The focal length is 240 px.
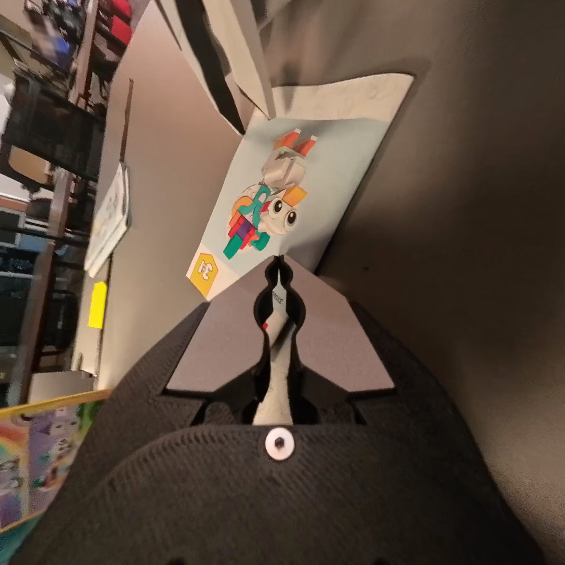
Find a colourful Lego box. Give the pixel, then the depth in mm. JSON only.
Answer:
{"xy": [30, 443], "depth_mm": 249}

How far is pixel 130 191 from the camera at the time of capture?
1.255ft

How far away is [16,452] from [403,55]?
0.454 meters

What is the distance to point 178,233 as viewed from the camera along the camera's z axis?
25.6 centimetres

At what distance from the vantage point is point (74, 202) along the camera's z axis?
183.6 centimetres

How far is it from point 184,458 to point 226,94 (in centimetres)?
22.5

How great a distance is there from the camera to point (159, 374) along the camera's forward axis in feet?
0.223

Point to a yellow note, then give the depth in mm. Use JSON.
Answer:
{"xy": [97, 304], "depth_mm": 415}

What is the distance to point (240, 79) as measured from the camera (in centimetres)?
14.0

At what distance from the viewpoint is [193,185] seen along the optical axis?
249mm

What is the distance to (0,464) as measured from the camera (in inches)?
9.09

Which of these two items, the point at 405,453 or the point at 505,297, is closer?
the point at 405,453

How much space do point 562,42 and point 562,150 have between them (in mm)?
40

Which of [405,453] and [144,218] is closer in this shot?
[405,453]

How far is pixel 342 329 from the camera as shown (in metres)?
0.084

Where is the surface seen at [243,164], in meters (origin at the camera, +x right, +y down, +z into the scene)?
(-0.032, -0.098, 0.197)

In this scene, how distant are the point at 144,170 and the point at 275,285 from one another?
342 mm

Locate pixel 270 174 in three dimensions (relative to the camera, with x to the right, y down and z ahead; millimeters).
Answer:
(-9, -80, 174)

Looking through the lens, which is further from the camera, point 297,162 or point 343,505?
point 297,162
